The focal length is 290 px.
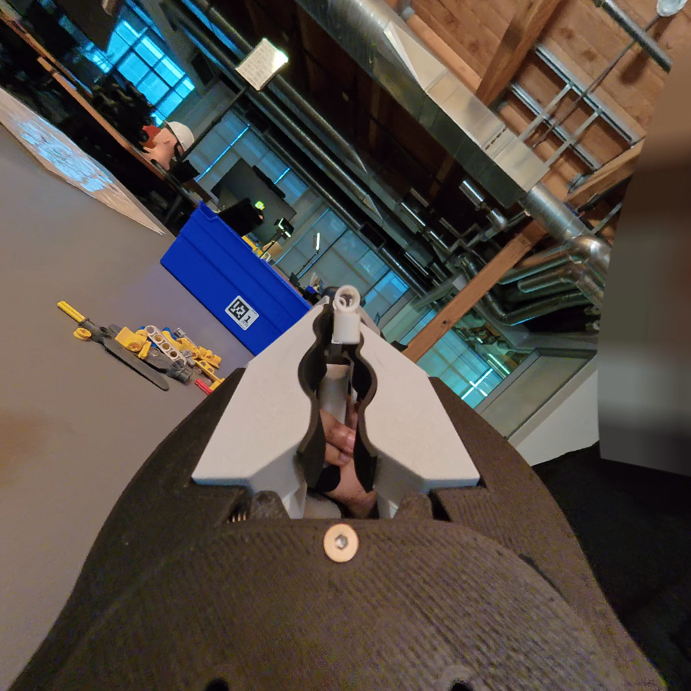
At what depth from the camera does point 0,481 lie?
95mm

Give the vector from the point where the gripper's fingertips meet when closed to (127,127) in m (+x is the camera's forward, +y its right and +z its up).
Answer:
(1.787, -1.456, 1.441)

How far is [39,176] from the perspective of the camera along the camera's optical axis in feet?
1.029

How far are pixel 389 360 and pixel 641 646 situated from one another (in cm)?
25.5

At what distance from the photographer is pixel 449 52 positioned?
277.6 cm

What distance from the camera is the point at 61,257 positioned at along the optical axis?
0.744ft

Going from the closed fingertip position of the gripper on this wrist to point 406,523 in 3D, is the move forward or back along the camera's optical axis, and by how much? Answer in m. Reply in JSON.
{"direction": "back", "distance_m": 0.100}

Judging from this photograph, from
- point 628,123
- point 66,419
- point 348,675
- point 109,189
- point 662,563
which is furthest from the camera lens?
point 628,123

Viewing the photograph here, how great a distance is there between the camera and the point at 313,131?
486.1cm

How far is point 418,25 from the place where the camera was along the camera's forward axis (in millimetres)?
2779

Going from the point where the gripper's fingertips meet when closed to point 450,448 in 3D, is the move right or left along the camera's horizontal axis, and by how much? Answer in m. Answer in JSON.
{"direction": "right", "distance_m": 0.026}

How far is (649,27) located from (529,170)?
0.851 meters

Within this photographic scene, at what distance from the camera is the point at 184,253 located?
40.1 centimetres

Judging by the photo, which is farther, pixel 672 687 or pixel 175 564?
pixel 672 687

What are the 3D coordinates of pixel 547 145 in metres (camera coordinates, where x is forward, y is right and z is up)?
(2.734, 1.902, 1.882)

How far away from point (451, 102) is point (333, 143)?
289.1cm

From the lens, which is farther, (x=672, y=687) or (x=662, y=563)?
(x=662, y=563)

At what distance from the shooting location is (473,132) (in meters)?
2.288

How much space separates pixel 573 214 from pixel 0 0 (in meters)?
6.514

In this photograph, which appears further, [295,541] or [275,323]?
[275,323]

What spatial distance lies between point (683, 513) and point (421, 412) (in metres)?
0.286

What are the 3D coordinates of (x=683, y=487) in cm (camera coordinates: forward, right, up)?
(22.6, 26.4, -11.1)

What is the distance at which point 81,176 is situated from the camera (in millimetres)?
435

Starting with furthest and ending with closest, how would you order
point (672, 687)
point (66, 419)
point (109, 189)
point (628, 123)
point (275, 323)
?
point (628, 123), point (109, 189), point (275, 323), point (672, 687), point (66, 419)

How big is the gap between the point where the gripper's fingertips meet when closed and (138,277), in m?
0.280

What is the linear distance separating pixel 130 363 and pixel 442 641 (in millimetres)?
212

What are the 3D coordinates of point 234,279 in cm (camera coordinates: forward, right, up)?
(39.9, -15.3, 9.1)
